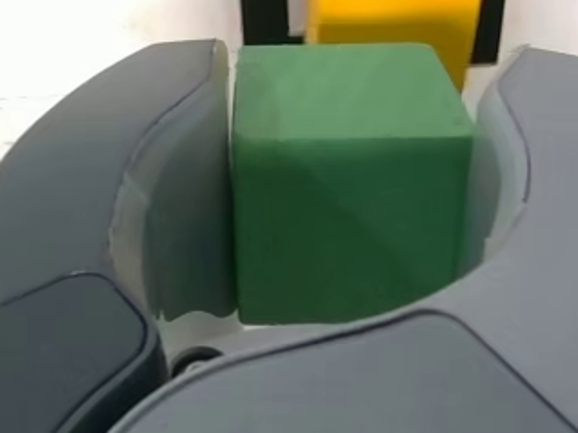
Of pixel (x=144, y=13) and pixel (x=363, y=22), pixel (x=144, y=13) is lower.
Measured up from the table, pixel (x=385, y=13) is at 8.2 cm.
